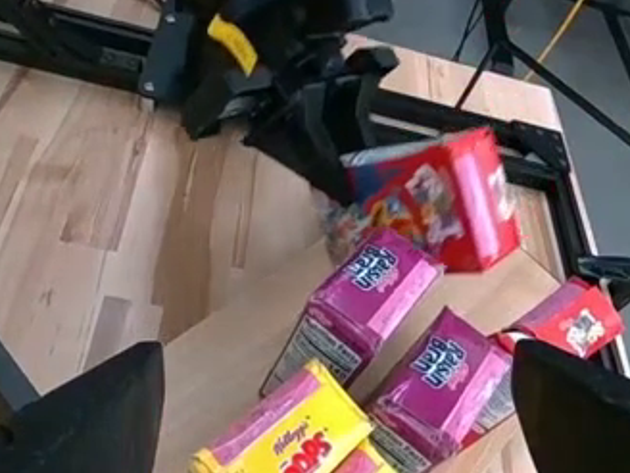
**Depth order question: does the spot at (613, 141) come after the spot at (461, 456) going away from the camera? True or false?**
true

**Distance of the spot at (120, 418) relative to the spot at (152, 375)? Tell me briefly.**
14 millimetres

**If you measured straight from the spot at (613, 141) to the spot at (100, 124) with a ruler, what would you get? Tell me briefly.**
Looks like 2291 millimetres.

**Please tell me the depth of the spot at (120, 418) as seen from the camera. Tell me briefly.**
Roughly 81 millimetres.

